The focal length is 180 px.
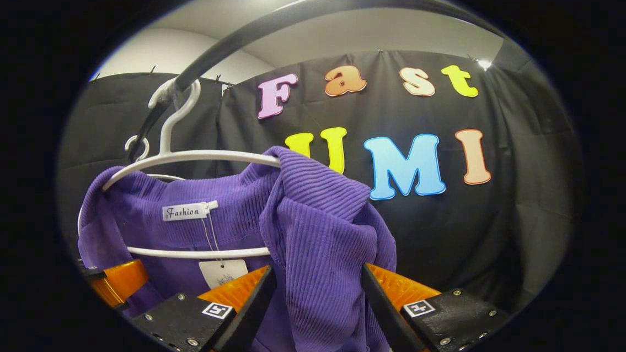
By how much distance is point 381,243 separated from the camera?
14.6 cm

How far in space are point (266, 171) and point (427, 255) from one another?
35.27 inches

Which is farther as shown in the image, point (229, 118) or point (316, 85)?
point (229, 118)

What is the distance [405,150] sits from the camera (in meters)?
0.726

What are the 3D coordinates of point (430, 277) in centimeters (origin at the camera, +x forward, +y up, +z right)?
(63.3, -59.9, 62.2)

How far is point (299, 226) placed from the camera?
0.113 meters

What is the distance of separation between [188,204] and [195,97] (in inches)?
4.78

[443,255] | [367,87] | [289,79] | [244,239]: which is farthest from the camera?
[289,79]

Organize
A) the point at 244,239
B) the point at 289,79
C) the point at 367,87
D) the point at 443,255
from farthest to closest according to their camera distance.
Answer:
1. the point at 289,79
2. the point at 367,87
3. the point at 443,255
4. the point at 244,239

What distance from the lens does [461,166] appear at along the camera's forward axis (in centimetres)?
61.9

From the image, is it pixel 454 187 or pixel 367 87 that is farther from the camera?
pixel 367 87

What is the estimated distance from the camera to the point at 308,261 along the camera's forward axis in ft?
0.352

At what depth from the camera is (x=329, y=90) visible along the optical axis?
886mm

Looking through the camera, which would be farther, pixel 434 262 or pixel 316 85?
pixel 316 85

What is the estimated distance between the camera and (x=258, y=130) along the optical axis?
104.5 cm

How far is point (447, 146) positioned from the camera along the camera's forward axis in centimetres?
65.0

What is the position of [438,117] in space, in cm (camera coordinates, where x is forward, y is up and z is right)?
(66.8, 34.0, 60.9)

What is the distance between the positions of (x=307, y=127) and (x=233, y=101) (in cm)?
69.9

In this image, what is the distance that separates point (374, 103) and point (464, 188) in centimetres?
65.3

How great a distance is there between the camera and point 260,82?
1.072m

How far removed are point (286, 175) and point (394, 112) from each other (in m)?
0.833

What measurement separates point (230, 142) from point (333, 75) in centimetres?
80.0

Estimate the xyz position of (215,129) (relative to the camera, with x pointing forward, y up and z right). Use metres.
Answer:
(1.130, 0.398, -0.716)
